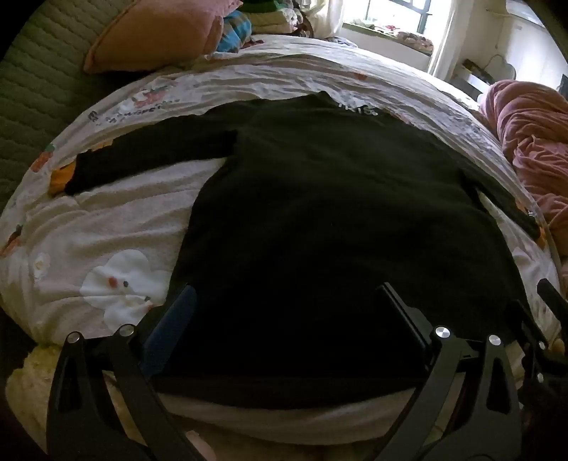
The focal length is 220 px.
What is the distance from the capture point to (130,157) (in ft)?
0.786

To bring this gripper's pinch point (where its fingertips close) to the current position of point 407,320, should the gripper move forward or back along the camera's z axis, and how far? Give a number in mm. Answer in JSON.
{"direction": "back", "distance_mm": 55}

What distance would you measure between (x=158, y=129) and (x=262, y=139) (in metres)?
0.179

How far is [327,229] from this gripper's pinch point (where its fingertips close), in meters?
0.075

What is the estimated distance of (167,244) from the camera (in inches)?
6.69

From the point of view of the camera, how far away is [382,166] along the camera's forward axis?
10.66 inches

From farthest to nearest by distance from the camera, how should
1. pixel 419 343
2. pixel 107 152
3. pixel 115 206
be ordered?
pixel 107 152
pixel 115 206
pixel 419 343

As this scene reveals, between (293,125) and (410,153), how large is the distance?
0.658 ft

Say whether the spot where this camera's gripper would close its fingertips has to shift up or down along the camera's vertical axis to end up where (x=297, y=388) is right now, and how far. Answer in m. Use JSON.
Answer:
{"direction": "down", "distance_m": 0.069}

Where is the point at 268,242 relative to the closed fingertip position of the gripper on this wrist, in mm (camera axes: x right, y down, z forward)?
(-11, -22, 43)

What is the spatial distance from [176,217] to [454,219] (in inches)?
12.83

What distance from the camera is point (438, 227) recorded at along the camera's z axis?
0.688 feet

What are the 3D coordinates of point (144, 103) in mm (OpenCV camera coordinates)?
(-319, -282, 368)

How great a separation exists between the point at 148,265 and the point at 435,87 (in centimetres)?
147.3

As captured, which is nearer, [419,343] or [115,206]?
[419,343]

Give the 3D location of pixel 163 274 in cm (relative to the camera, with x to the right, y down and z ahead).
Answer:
(-9.8, 3.9, 15.6)

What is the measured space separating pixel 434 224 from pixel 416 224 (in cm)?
3.2

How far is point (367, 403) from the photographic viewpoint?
0.108 meters

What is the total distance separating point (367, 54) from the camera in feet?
3.492

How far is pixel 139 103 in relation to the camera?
1.224 ft

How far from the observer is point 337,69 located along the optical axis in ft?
1.782

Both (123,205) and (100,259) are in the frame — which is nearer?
(100,259)

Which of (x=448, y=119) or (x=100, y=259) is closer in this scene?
(x=100, y=259)

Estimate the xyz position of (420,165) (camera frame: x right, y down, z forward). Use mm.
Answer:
(219, -96, 291)

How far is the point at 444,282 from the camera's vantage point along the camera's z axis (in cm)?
16.6

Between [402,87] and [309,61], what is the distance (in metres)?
0.358

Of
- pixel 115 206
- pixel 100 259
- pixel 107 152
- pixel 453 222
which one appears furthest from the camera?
pixel 107 152
